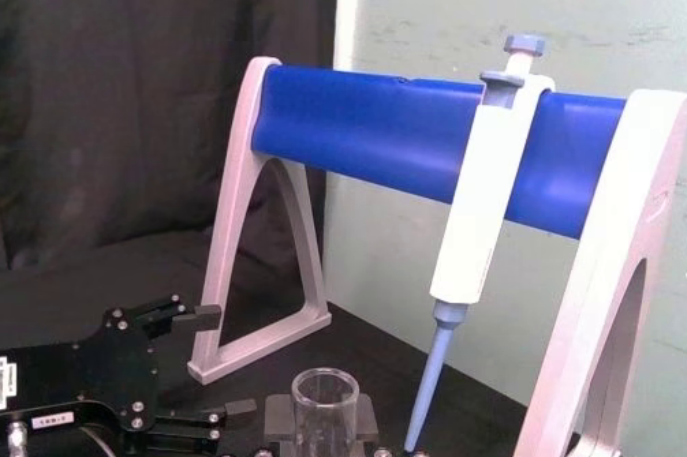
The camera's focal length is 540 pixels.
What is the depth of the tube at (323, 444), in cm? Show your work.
Actual size ≈ 1.5 cm
Endpoints: (294, 444), (353, 445)
Size in pixels = √((353 - 294)² + (445 - 444)²) = 59 px
Depth = focal length · actual size / size in pixels = 540 · 1.5 / 59 = 13.7 cm
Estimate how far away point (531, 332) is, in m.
0.790
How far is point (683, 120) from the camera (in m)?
0.245
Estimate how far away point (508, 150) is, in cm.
26.7
